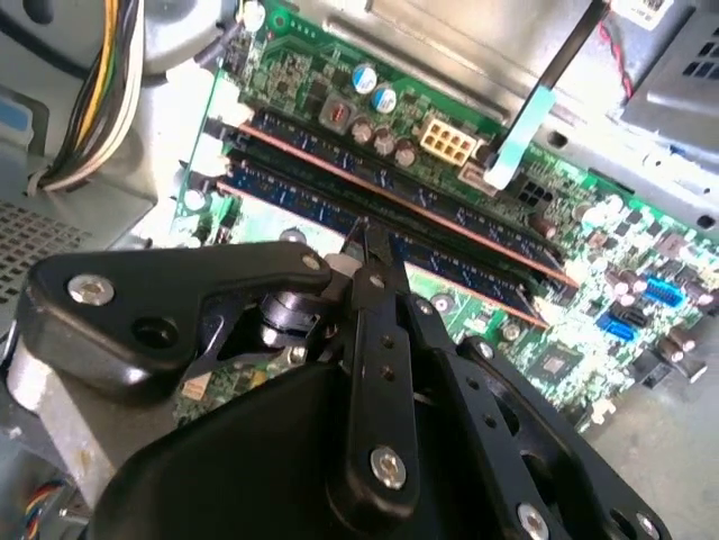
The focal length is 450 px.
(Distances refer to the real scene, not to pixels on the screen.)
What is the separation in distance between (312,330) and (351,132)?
85mm

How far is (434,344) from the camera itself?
0.105 metres

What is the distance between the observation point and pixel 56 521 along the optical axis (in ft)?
0.665

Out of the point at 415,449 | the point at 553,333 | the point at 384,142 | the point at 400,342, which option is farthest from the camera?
the point at 553,333

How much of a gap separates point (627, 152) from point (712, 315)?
0.091 meters

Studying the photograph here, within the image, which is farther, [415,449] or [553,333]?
[553,333]

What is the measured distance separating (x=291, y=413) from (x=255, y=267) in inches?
1.41

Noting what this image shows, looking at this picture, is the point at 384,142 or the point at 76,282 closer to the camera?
the point at 76,282

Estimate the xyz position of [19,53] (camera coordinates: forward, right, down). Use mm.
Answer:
(164, -126, -80)

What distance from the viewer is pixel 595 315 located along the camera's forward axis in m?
0.212

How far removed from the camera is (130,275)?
0.248ft

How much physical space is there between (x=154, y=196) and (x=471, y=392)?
0.529 feet

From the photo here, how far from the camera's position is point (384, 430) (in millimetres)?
68

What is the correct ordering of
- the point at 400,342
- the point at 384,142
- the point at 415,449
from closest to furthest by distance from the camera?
the point at 415,449
the point at 400,342
the point at 384,142

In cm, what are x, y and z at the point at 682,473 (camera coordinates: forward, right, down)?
(20.0, 14.7, 9.3)

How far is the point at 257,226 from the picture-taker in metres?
0.190

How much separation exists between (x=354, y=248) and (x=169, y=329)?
0.079 metres

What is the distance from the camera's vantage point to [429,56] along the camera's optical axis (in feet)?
0.556

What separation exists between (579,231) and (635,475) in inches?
5.10

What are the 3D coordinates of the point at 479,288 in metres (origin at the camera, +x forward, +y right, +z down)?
(0.177, 0.048, 0.008)

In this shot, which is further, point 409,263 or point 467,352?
point 409,263

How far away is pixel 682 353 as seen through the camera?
8.40 inches

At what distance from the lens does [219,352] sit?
0.098m
